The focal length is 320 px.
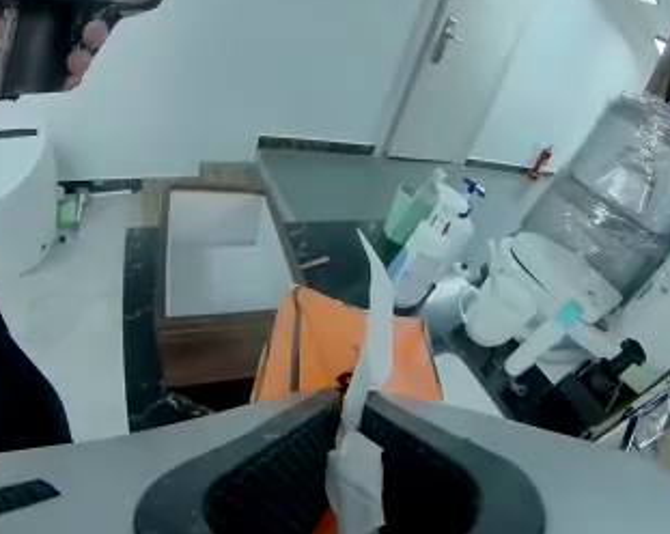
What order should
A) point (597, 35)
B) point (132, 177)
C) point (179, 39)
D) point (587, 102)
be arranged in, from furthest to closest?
point (587, 102)
point (597, 35)
point (132, 177)
point (179, 39)

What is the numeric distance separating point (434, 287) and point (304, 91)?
1.729m

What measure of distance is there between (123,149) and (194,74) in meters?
0.586

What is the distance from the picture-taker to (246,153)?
195.6 cm

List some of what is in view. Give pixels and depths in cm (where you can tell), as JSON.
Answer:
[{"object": "white tissue", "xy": [360, 476]}, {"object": "orange tissue holder", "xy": [315, 343], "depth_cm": 13.3}]

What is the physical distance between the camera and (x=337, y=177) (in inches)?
77.65

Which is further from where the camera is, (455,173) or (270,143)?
(455,173)

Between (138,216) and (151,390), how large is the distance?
1648 millimetres

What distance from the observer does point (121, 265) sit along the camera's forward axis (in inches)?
53.57

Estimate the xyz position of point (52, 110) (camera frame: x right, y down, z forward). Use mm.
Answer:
(-1440, -749, 1240)

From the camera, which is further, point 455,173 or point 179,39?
point 455,173

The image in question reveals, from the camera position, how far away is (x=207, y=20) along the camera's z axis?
51.08 inches

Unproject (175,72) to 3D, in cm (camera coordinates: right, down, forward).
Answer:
(-83.6, -98.7, 141.5)

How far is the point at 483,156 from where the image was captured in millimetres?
2860

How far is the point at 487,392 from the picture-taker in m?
0.387

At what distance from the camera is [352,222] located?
0.562 metres

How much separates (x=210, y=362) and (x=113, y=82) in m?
1.755

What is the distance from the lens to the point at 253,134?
6.146 ft
